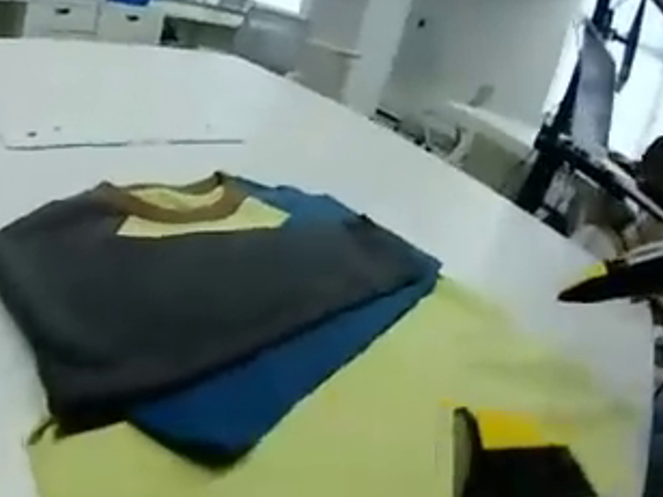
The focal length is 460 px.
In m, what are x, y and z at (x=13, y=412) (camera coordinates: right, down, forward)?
(-0.134, 0.076, 0.154)

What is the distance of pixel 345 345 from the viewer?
0.28m

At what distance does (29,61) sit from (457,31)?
464.5cm

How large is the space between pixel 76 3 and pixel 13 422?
7.707ft

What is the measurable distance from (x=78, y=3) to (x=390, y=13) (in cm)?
314.6

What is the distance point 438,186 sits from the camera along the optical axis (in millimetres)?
686

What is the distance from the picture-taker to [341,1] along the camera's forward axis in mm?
3968

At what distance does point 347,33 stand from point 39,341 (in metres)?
4.36

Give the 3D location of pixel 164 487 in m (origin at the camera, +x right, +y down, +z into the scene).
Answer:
(-0.062, 0.100, 0.159)

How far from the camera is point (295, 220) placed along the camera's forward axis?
1.311 feet

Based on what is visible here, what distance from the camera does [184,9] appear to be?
101.81 inches

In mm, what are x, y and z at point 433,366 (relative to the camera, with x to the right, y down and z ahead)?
(73, 81, 303)

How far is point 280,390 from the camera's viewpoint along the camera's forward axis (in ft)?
0.76

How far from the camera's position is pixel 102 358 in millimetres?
191

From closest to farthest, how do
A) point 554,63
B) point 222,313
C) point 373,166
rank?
point 222,313, point 373,166, point 554,63

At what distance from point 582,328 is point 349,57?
3596mm

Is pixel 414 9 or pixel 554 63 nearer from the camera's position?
pixel 554 63

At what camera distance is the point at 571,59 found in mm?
3760

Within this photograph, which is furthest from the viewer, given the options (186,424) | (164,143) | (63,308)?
(164,143)

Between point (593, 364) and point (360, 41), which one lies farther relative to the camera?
point (360, 41)

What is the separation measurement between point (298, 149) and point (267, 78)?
480 millimetres

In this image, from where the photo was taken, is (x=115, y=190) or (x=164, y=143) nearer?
(x=115, y=190)

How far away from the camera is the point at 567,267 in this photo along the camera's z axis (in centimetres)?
60.7
